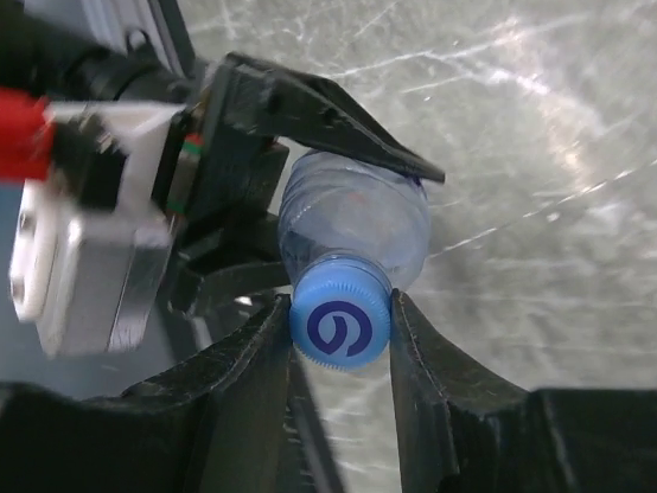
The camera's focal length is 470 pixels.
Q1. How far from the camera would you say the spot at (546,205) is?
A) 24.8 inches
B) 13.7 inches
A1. B

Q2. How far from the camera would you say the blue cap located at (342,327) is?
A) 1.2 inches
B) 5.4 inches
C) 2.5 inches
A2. B

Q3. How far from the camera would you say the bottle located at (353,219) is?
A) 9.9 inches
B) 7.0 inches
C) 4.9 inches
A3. B

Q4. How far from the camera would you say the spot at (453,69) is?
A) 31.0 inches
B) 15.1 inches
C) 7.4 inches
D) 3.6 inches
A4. B

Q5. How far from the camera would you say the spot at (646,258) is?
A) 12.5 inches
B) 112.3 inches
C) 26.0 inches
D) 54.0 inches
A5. A

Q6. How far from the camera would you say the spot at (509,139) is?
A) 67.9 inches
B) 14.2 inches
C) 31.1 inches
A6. B

